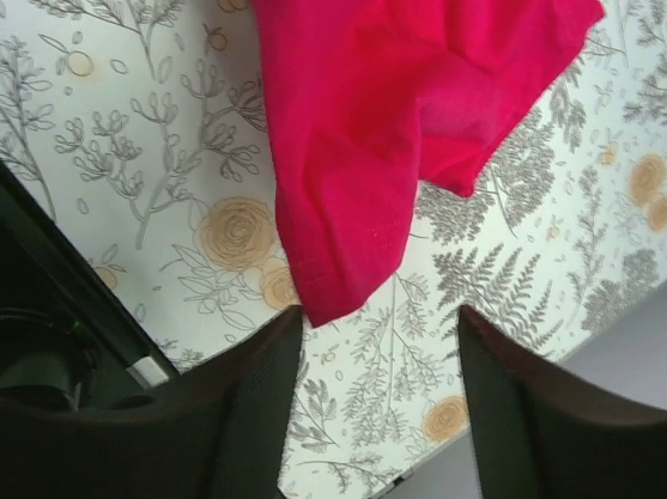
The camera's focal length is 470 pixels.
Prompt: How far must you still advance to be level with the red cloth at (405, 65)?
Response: In the gripper's forward direction, the gap from the tips to the red cloth at (405, 65) measures 12.4 centimetres.

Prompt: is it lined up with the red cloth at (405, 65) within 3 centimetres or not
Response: yes

